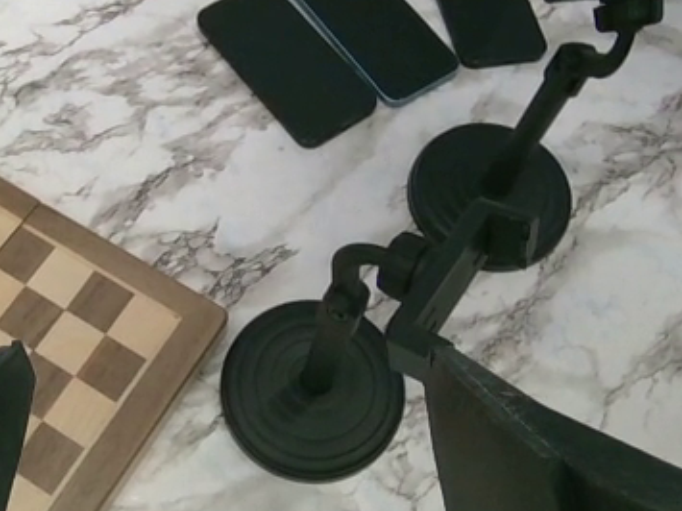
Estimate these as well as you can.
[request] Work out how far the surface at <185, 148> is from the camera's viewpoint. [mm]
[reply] Its depth is about 529 millimetres.
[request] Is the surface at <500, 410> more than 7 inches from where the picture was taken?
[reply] No.
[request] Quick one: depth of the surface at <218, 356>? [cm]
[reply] The depth is 46.3 centimetres.
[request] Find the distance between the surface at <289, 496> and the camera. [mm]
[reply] Maybe 434 millimetres.
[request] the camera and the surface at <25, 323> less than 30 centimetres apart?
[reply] No.
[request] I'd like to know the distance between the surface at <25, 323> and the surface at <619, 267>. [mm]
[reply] It comes to 390 millimetres.
